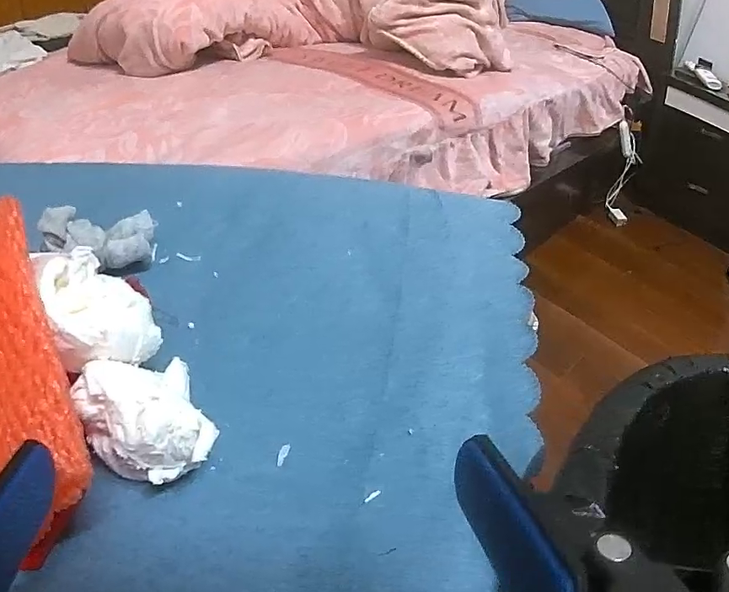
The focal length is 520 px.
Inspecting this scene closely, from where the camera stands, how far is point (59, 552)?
157mm

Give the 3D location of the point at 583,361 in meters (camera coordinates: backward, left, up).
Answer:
(-1.017, -0.466, -0.134)

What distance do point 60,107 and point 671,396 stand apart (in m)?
0.930

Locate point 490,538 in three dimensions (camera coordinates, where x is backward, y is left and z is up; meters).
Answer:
(-0.096, -0.028, -0.049)

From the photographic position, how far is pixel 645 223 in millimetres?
1519

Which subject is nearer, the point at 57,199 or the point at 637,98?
the point at 57,199

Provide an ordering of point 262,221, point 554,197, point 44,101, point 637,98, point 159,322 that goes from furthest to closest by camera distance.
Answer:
point 637,98
point 554,197
point 44,101
point 262,221
point 159,322

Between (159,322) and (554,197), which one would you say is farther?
(554,197)

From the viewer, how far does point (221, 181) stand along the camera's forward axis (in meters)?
0.407

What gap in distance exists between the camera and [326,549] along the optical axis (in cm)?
17.7

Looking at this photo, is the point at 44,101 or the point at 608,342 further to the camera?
the point at 608,342

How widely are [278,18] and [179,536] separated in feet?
3.688

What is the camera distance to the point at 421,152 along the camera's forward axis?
804 millimetres

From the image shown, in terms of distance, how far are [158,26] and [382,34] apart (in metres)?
0.441

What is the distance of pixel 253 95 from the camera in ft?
2.573

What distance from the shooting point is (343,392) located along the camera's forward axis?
242 mm

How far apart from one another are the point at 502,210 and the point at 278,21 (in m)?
0.883

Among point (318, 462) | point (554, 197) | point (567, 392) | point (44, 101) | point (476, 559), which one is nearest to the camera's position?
point (476, 559)

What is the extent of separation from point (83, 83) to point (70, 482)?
1031 millimetres

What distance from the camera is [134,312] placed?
18.6cm

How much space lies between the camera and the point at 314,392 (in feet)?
0.788

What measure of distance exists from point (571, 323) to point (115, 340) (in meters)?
1.095

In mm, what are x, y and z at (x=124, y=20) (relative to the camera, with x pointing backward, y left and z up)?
(-857, 457, 565)
